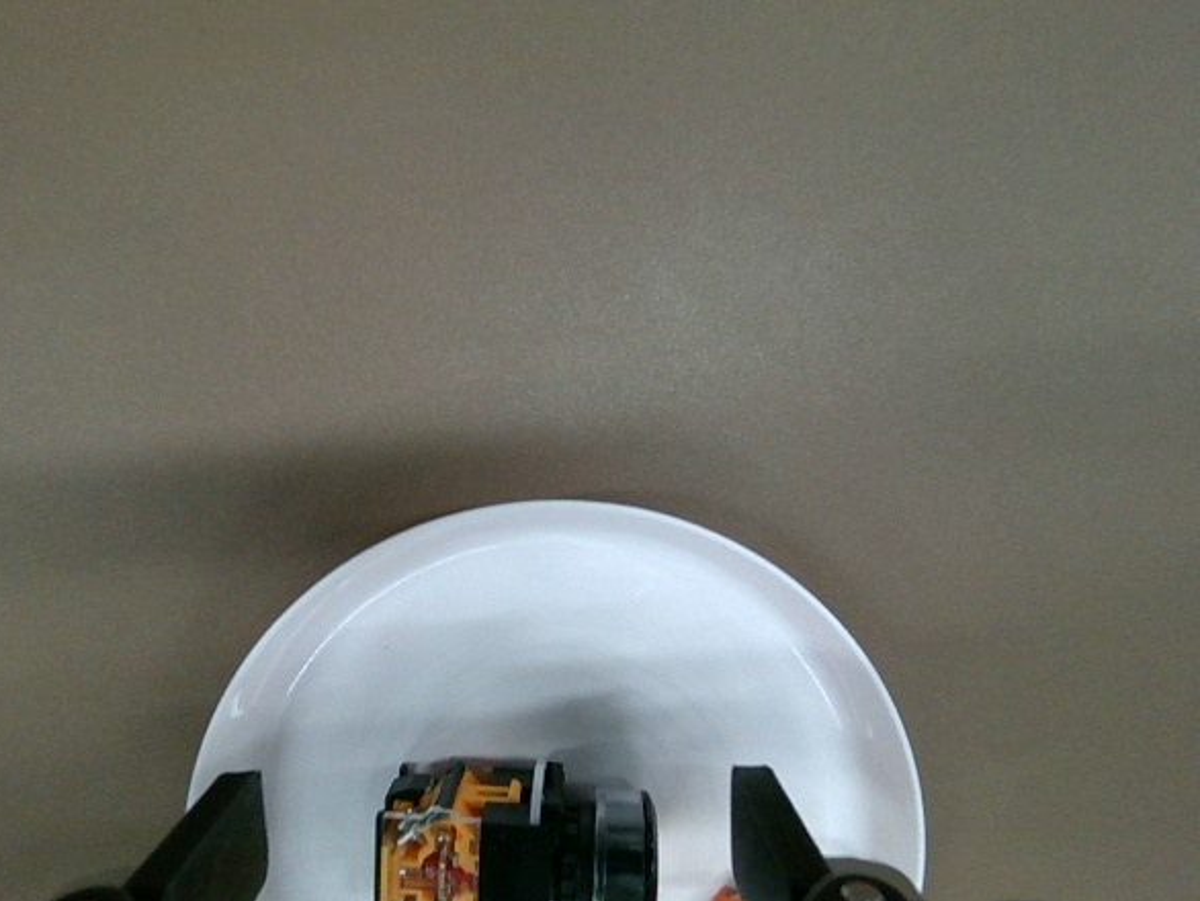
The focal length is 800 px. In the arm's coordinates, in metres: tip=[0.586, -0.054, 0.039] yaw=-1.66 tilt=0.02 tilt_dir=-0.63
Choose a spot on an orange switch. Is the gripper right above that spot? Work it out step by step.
Orange switch: at (504, 850)
Where the gripper would land: (504, 705)
Error right in the picture ~ 0.000 m
Error up in the picture ~ -0.025 m
Picture right, in the arm's axes = (cos(yaw), sin(yaw)) = (cos(-1.66), sin(-1.66)) = (-0.089, -0.996)
Picture up, in the arm's axes = (-sin(yaw), cos(yaw)) = (0.996, -0.089)
Move = error right * picture right + error up * picture up = 0.000 * (-0.089, -0.996) + (-0.025) * (0.996, -0.089) = (-0.025, 0.002) m
New position = tip + move = (0.586, -0.054) + (-0.025, 0.002) = (0.561, -0.052) m
Length of the move = sqrt((-0.025)**2 + 0.002**2) = 0.025 m
Lined up (within 0.02 m)? 0.025 >= 0.02, so no
